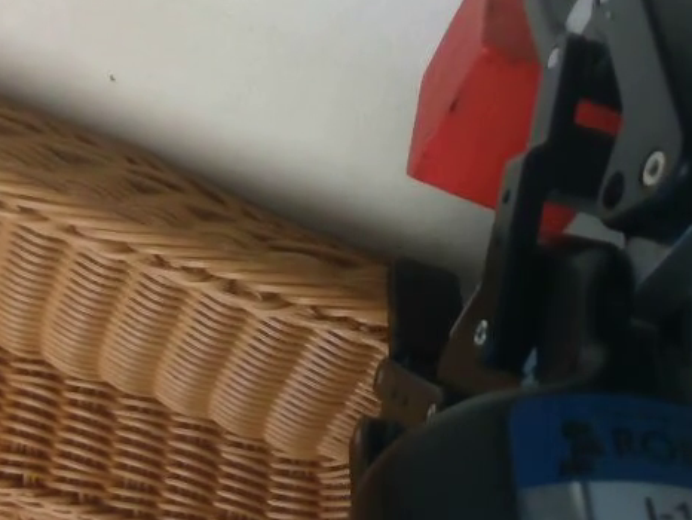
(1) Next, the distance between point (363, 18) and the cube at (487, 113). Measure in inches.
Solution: 2.5 in
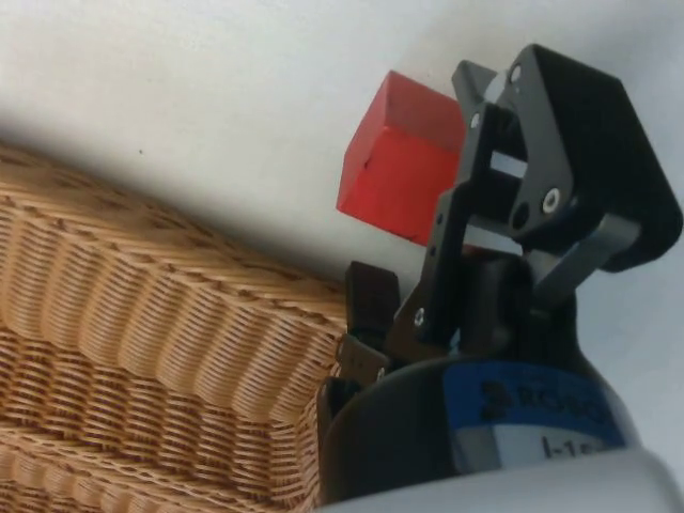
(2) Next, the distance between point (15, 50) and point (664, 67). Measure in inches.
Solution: 11.2 in
